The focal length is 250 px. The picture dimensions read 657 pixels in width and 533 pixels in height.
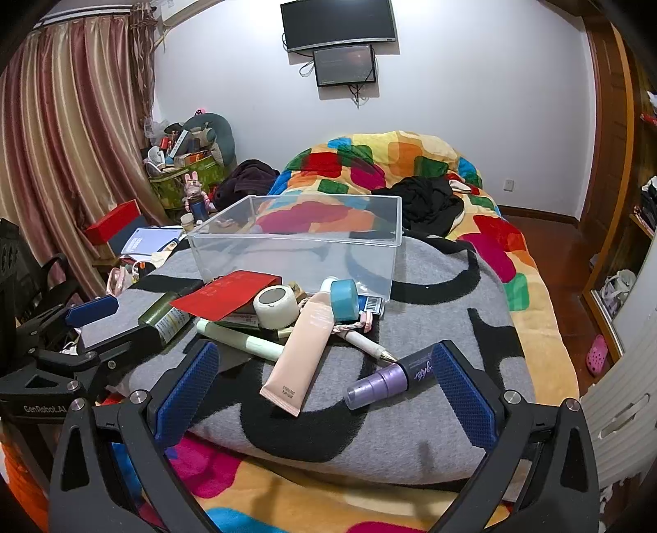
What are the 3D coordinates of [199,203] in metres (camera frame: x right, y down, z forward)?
(-0.629, -0.350, 1.159)

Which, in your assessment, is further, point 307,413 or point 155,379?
point 155,379

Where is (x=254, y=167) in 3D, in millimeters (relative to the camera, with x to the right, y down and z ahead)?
(-318, -489, 1089)

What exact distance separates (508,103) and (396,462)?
2.09m

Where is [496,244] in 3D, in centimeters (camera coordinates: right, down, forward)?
(44.4, -7.0, 53.6)

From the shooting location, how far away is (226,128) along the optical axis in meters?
1.65

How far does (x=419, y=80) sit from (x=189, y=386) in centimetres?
190.4

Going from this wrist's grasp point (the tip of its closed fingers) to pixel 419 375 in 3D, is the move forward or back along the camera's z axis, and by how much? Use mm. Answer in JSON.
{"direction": "forward", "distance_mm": 40}

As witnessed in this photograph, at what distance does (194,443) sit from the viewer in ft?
0.56

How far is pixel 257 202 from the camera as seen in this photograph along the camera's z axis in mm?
417

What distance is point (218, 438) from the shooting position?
0.16 m

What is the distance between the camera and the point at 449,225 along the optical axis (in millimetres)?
632

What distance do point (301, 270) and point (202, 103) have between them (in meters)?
2.17

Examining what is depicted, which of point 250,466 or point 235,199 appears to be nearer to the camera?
point 250,466

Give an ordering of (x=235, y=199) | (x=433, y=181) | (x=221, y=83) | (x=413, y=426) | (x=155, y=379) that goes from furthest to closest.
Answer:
(x=221, y=83), (x=235, y=199), (x=433, y=181), (x=155, y=379), (x=413, y=426)

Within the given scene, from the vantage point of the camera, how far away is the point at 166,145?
163.0cm

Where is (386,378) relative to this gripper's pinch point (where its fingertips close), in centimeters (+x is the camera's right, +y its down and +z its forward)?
(4.4, 3.9, 3.7)

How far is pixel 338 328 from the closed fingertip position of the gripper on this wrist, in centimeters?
9.2

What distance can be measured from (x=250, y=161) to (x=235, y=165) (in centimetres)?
88.3

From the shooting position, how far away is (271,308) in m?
0.21

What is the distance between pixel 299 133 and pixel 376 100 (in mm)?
627

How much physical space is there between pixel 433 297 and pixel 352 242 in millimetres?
118

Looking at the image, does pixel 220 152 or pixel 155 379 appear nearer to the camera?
pixel 155 379

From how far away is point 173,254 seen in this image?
0.43 m

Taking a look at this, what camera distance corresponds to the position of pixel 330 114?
1552 millimetres

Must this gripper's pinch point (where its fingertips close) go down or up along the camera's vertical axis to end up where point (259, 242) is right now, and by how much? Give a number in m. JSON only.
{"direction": "up", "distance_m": 0.068}

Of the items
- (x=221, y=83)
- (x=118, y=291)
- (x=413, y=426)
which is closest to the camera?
(x=413, y=426)
